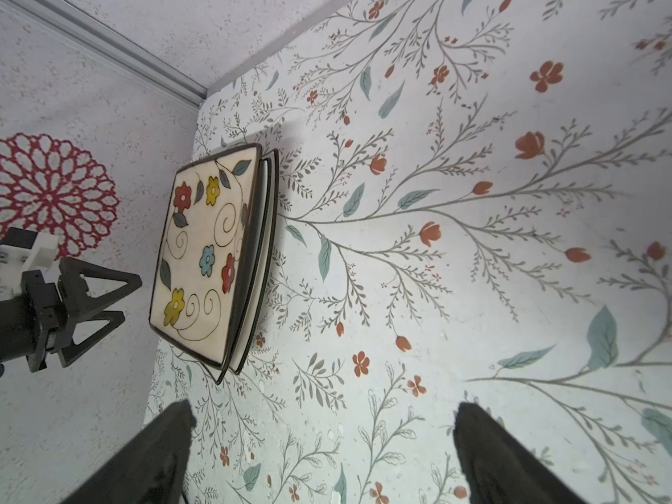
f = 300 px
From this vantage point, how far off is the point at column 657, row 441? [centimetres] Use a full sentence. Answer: From where the picture was taken, the point at column 657, row 441 is about 13.3 cm away.
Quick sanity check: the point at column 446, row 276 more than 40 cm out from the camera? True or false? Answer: False.
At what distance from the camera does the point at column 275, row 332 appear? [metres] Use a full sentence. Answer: Seen from the camera, the point at column 275, row 332 lies at a depth of 0.300 m.
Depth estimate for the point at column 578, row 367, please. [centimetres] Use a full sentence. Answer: From the lens, the point at column 578, row 367 is about 15.3 cm away.
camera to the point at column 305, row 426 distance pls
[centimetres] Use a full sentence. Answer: The point at column 305, row 426 lies at roughly 25.5 cm from the camera.
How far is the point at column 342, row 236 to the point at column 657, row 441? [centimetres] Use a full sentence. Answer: Taking depth into account, the point at column 342, row 236 and the point at column 657, row 441 are 20.5 cm apart.
